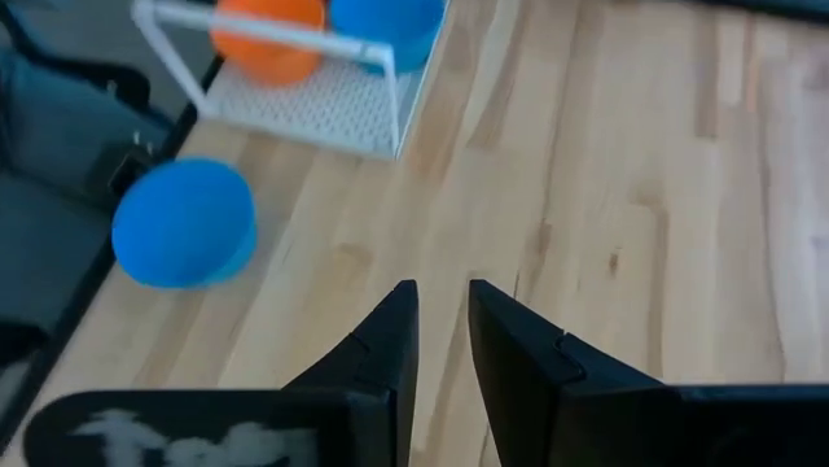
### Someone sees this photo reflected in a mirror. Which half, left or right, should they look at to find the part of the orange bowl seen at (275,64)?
Right

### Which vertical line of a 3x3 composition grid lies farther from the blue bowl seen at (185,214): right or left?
Right

